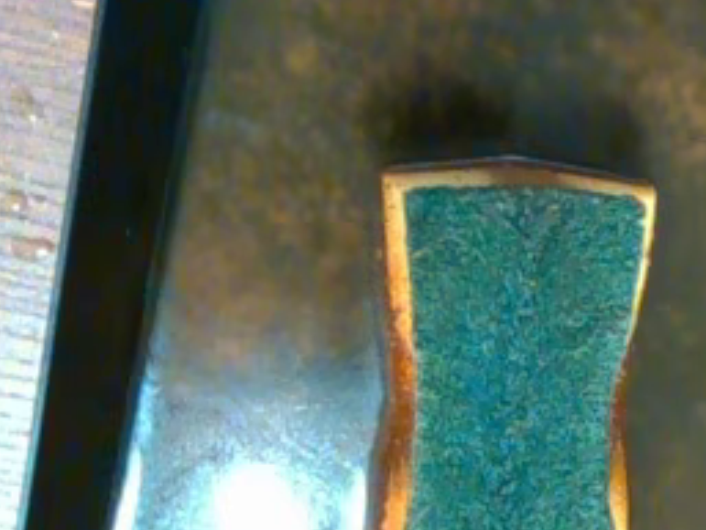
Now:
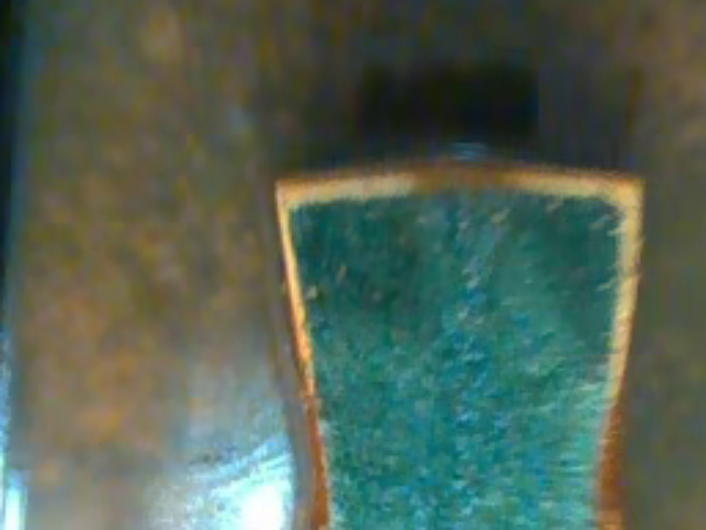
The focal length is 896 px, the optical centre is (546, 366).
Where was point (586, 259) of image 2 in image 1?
[616, 242]
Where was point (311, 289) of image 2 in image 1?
[418, 251]
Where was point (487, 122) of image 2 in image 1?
[543, 134]
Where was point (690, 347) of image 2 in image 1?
[686, 318]
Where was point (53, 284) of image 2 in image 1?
[201, 237]
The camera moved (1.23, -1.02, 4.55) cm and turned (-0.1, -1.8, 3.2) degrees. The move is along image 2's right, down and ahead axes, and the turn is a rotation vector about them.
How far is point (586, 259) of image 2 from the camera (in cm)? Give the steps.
Same point in image 1: (616, 242)
Lens distortion: small
With the camera's turn undone = (616, 242) rotated by (0.1, 1.8, -3.2) degrees = (637, 236)
Parallax in x = 637 - 586 = 51 px
Pixels from centre = 637 - 546 = 91 px
Depth = (focal length * move right - pixels from centre * move ahead) / parallax = (896 * 1.23 - 91 * 4.55) / 51 = (1102.08 - 414.05) / 51 = 688.03 / 51 = 13.5 cm
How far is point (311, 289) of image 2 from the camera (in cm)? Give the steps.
Same point in image 1: (418, 251)
Lens distortion: small
With the camera's turn undone = (418, 251) rotated by (0.1, 1.8, -3.2) degrees = (440, 256)
Parallax in x = 440 - 311 = 129 px
Pixels from centre = 440 - 546 = -106 px
Depth = (focal length * move right - pixels from centre * move ahead) / parallax = (896 * 1.23 - (-106) * 4.55) / 129 = (1102.08 - (-482.3)) / 129 = 1584.38 / 129 = 12.3 cm
